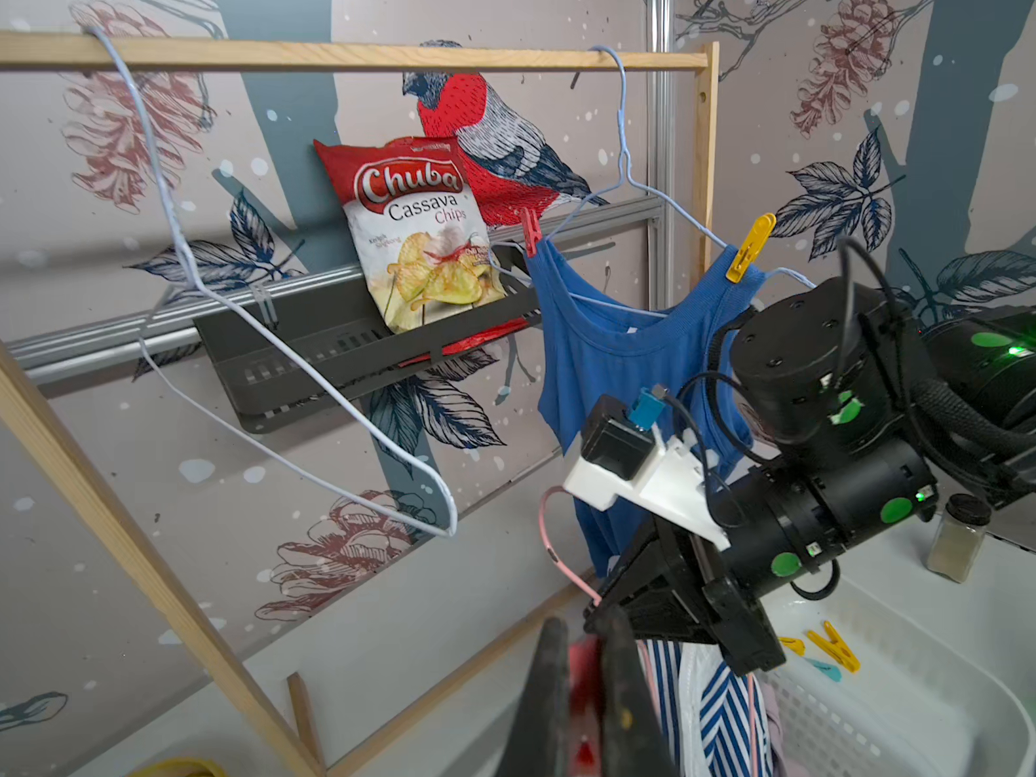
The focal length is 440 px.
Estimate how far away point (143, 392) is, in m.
0.49
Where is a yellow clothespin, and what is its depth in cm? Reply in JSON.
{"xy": [752, 252], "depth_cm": 37.0}
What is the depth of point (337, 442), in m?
0.65
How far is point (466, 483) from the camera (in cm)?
82.1
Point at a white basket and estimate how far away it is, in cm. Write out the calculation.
Location: (918, 722)
Edges: (768, 681), (998, 681)
Span in the image = 998 - 768 = 230 px
Real span ≈ 22.3 cm
Depth = focal length · real span / span in the image = 440 · 22.3 / 230 = 42.7 cm
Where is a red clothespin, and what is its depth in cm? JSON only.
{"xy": [529, 214], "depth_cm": 52.0}
